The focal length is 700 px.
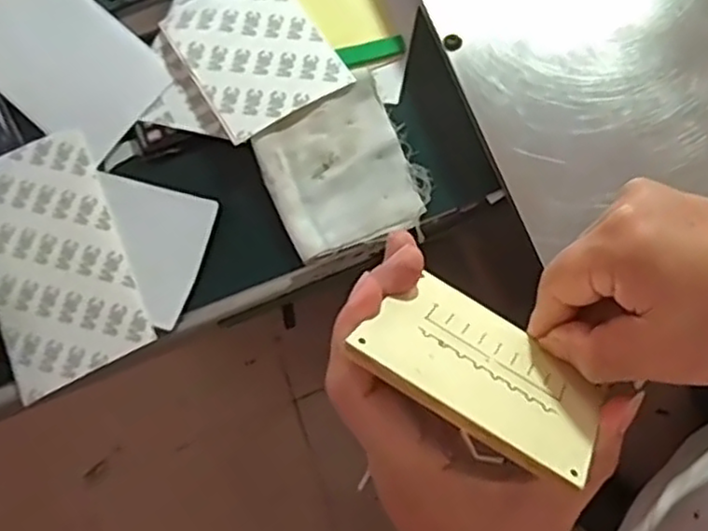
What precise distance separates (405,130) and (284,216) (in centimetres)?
8.9

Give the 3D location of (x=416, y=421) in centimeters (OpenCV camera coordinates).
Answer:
(2.7, 6.0, 28.0)

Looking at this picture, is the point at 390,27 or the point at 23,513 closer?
the point at 390,27

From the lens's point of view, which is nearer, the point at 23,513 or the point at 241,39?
the point at 241,39

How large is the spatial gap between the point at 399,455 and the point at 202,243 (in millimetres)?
212

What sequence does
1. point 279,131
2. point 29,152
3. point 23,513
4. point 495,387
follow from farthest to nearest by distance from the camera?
point 23,513
point 29,152
point 279,131
point 495,387

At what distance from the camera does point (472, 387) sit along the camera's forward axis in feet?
0.885

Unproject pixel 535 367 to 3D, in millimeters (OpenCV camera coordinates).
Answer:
(79, 43, 295)

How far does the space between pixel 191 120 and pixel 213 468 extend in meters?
0.986

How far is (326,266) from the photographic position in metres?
0.426

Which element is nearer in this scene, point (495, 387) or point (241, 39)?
point (495, 387)

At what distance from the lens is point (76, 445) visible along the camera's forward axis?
1411 millimetres

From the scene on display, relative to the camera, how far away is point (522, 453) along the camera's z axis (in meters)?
0.253

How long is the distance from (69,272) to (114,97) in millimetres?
110

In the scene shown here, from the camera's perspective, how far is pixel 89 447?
1.402 meters

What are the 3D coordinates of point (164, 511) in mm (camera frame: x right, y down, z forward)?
(-305, 419, 1363)

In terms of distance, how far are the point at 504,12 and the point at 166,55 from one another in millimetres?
214

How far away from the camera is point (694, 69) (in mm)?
361

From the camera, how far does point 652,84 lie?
0.362 m

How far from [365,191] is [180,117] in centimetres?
12.4

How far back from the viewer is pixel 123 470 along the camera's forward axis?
4.574ft

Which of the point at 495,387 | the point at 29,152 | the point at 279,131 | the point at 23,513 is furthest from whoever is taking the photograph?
the point at 23,513

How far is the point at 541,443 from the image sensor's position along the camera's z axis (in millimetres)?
258
